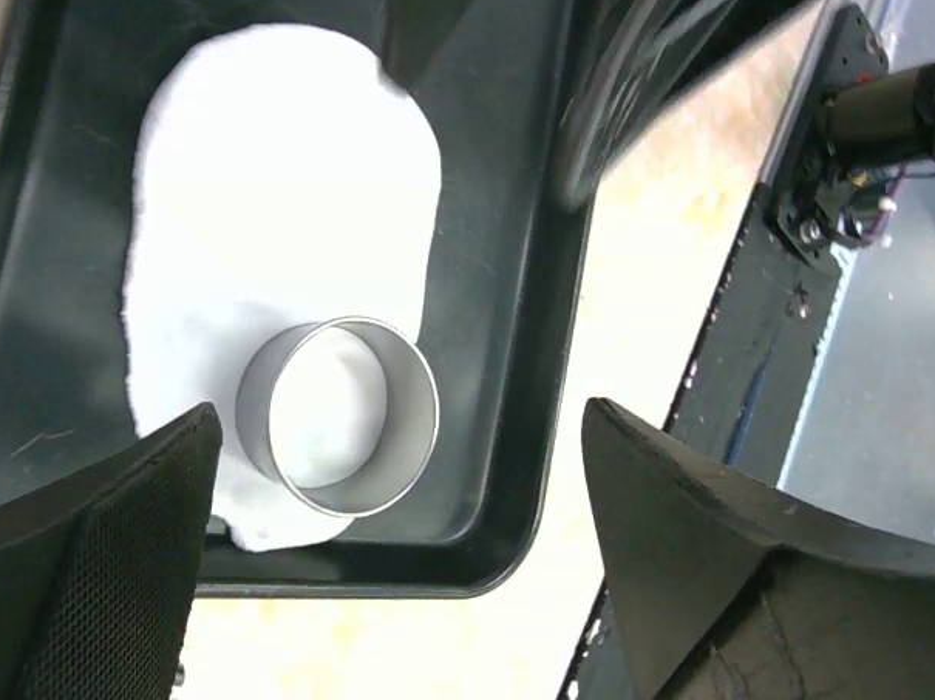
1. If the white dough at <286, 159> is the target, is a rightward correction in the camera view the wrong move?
yes
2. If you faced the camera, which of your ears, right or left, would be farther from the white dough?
left
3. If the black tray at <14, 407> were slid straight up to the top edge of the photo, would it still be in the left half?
yes
